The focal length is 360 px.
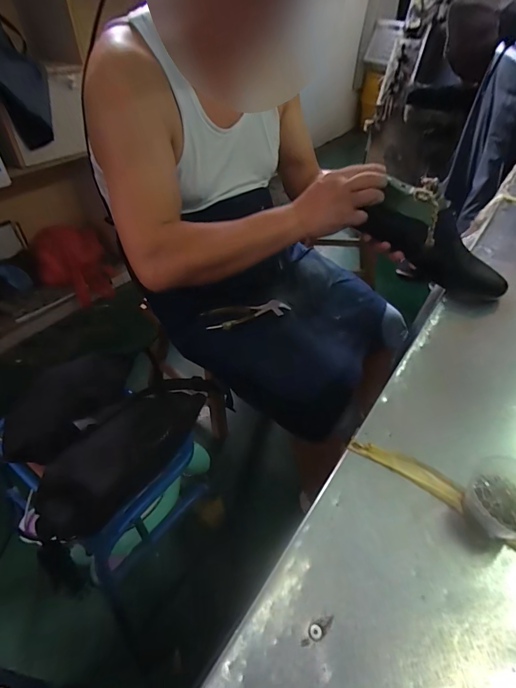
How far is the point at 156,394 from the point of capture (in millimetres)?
670

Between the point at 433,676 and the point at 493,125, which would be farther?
the point at 493,125

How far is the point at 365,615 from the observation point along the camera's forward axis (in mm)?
279

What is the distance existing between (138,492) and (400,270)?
183.1 cm

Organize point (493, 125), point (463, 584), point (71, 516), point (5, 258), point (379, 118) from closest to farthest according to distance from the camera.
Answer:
point (463, 584)
point (71, 516)
point (493, 125)
point (5, 258)
point (379, 118)

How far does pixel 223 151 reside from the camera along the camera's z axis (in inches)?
25.87

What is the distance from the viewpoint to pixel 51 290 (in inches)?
66.59

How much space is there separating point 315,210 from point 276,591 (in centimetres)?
46.3

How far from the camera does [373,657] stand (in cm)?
26.1

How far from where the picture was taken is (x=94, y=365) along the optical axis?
0.668m

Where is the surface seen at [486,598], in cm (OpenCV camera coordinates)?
(18.0, 20.0, 28.6)

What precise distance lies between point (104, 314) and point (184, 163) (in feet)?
4.470

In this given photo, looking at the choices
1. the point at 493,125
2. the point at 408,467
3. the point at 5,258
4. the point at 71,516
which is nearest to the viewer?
the point at 408,467

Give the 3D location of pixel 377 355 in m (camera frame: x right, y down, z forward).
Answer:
(0.264, 0.024, 0.799)

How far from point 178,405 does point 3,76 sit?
4.324ft

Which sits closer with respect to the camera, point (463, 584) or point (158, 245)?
point (463, 584)

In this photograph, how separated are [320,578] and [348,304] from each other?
0.647m

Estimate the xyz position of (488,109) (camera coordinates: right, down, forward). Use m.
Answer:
(0.928, -0.946, 1.460)

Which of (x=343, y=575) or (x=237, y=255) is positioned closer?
(x=343, y=575)

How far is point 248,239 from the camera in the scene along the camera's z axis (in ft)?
1.747

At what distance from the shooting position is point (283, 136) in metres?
0.758

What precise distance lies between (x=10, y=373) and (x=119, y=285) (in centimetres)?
63.9

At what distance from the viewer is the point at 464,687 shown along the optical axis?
24.9 centimetres
